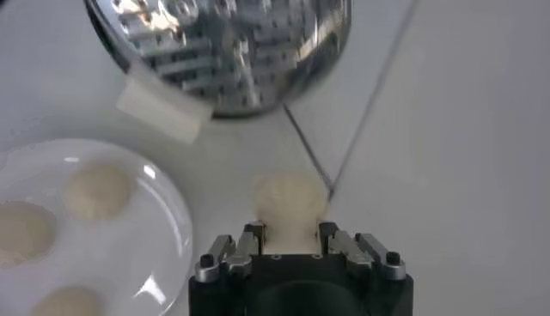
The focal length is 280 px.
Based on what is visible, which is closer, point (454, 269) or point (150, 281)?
point (150, 281)

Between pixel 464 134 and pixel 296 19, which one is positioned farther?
pixel 464 134

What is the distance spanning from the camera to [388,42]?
64.4cm

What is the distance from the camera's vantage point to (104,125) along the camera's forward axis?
416 millimetres

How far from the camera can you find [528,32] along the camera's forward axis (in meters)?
0.707

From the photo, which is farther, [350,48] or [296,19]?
[350,48]

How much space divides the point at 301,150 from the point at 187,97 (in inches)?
11.38

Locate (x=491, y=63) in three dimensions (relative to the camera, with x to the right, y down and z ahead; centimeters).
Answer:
(49.1, -22.7, 64.0)

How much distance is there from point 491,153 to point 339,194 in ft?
1.307

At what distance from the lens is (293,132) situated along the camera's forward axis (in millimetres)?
543

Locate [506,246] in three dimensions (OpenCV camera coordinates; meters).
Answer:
(0.538, 0.194, 0.657)

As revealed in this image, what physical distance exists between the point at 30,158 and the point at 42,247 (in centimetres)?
12.2

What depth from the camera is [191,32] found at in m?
0.332

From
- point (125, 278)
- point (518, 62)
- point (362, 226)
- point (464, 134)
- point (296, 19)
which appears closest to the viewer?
point (296, 19)

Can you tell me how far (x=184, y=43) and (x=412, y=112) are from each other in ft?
1.451

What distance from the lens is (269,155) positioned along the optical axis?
0.523 meters

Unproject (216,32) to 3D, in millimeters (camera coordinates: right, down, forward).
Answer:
(-74, -159, 342)

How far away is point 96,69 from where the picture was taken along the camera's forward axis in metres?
0.415

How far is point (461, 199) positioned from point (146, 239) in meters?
0.612

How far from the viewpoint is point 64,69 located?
0.399 metres

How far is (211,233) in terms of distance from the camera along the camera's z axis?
475 mm

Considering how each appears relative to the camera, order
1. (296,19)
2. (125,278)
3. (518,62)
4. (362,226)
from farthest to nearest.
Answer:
1. (518,62)
2. (362,226)
3. (125,278)
4. (296,19)

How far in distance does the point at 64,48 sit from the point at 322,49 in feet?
1.198
